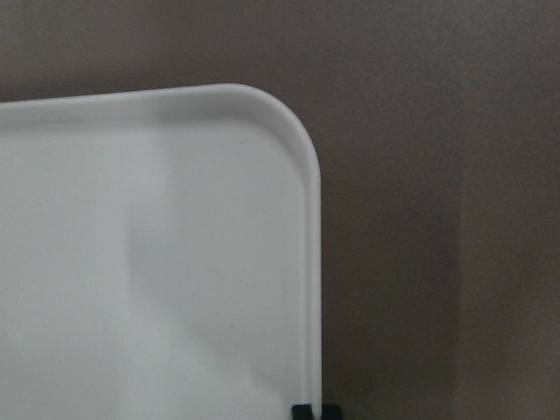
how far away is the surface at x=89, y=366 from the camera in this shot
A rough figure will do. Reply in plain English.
The depth at the surface at x=89, y=366 is 8 inches.
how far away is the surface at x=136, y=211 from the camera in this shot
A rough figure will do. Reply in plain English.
The depth at the surface at x=136, y=211 is 8 inches.
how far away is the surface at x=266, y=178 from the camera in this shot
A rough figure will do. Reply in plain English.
The depth at the surface at x=266, y=178 is 7 inches.
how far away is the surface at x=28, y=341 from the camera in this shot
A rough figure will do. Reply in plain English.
The depth at the surface at x=28, y=341 is 8 inches.
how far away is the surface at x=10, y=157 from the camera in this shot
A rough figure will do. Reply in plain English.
The depth at the surface at x=10, y=157 is 8 inches.
